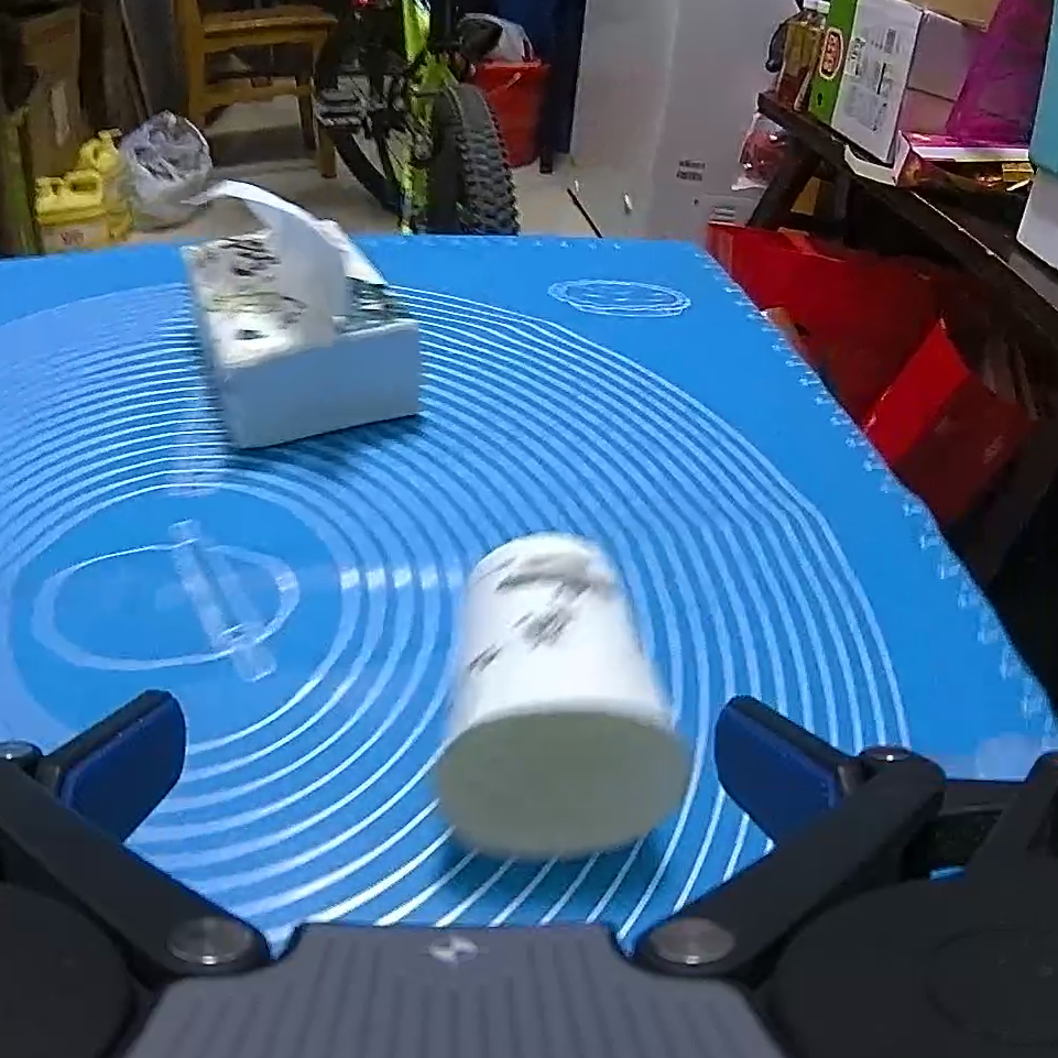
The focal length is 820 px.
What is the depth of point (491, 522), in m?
0.341
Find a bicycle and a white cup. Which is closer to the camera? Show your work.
Bicycle: at (413, 131), depth ≈ 99.8 cm
White cup: at (560, 757), depth ≈ 19.8 cm
Comparison: 19.8 < 99.8
Answer: white cup
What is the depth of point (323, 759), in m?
0.250
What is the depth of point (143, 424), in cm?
38.1
